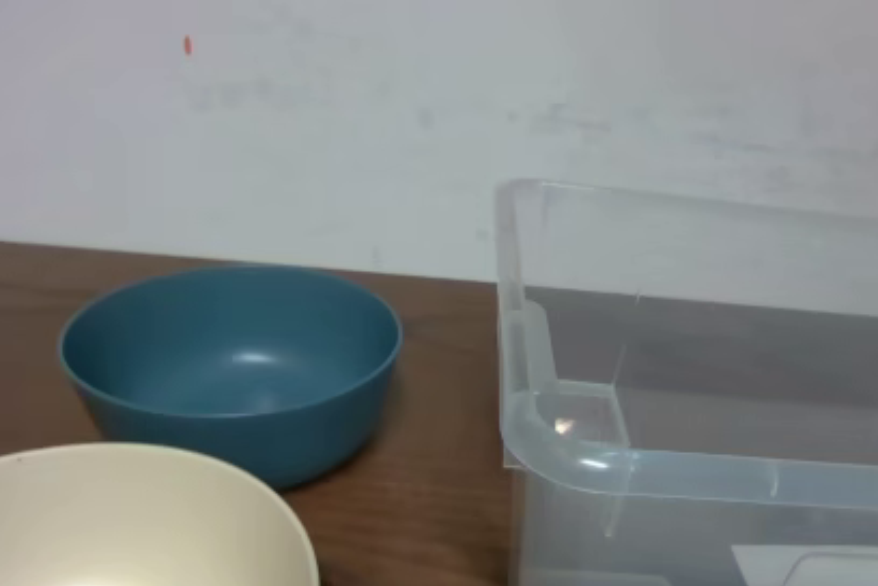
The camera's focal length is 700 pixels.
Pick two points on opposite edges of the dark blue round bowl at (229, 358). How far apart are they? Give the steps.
Physical span ≈ 16.2 cm
Edges: (76, 314), (382, 403)
Span in pixels = √((382 - 76)² + (403 - 314)²) = 319 px
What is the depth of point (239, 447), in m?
0.32
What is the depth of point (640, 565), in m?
0.21
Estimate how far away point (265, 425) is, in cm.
31.6
